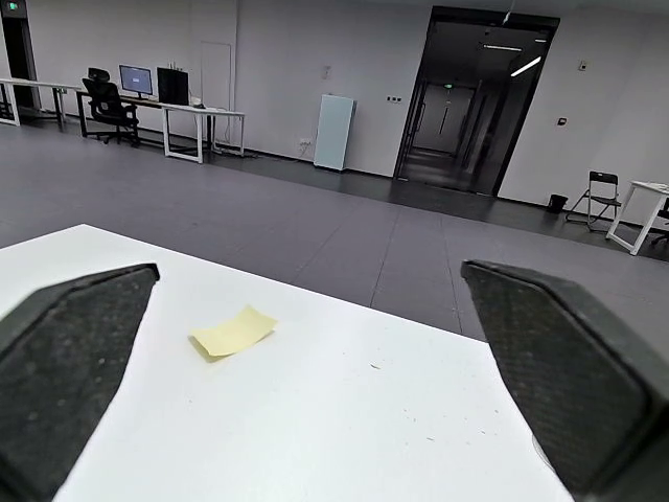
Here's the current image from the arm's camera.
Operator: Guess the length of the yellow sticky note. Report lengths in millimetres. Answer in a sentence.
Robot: It's 88 millimeters long.
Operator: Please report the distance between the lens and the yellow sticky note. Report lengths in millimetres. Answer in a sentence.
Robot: That's 362 millimeters.
